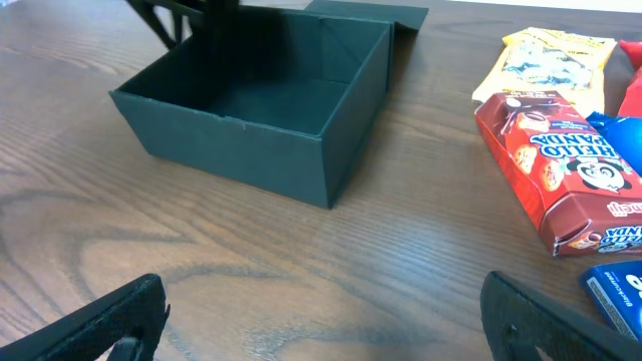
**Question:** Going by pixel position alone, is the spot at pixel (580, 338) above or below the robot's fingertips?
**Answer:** In the shot, the spot at pixel (580, 338) is below the robot's fingertips.

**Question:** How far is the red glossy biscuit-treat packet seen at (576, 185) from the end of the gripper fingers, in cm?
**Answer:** Something like 20.4 cm.

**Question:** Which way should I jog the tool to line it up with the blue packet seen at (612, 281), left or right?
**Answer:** I'd say right.

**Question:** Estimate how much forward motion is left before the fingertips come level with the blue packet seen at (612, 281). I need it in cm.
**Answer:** I'd say 7.7 cm.

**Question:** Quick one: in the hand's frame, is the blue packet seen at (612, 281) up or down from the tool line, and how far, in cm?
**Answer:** Move the gripper 6.2 cm down.

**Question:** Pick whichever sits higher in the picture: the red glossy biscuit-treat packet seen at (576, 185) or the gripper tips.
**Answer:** The red glossy biscuit-treat packet seen at (576, 185) is higher in the picture.

